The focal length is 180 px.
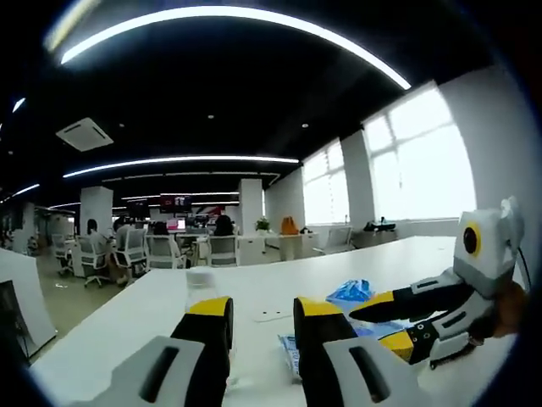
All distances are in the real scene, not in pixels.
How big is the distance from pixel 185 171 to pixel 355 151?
4.717 metres

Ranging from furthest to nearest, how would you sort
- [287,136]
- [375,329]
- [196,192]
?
1. [196,192]
2. [287,136]
3. [375,329]

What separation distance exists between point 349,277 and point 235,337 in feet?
1.658

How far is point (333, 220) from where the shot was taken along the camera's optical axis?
13.524ft

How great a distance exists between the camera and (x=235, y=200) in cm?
596.9

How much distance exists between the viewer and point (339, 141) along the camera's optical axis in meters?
3.839

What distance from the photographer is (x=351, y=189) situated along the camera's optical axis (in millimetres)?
3436

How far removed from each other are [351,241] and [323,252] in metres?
0.594

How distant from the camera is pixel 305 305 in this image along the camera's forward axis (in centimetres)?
9.1

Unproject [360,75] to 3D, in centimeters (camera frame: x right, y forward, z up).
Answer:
(138.6, 182.6, 210.7)

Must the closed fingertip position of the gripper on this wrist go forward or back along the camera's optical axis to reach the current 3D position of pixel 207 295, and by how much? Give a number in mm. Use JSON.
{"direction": "forward", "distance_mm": 47}

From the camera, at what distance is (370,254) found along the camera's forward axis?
0.966 m

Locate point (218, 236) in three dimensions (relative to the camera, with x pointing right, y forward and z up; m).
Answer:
(-0.808, 2.840, -0.348)

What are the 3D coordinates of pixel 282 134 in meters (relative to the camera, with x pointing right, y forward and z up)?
(0.316, 3.831, 1.837)

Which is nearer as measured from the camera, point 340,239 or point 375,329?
point 375,329

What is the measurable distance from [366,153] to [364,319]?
3552 mm

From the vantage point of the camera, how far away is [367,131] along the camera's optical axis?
286.7 centimetres

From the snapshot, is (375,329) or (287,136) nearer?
(375,329)

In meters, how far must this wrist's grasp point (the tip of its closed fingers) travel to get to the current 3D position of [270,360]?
0.213

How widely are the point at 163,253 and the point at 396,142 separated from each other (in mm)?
4017

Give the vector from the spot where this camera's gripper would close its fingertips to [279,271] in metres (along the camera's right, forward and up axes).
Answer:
(0.051, 0.690, -0.216)

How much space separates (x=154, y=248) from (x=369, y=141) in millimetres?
4152

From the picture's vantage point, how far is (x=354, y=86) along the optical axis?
2120mm

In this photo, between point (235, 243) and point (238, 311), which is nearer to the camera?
point (238, 311)

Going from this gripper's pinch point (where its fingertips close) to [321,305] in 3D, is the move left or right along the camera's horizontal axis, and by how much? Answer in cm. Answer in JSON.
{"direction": "right", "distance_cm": 3.3}

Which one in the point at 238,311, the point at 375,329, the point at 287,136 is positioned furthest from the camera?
the point at 287,136

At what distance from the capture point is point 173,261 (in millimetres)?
2259
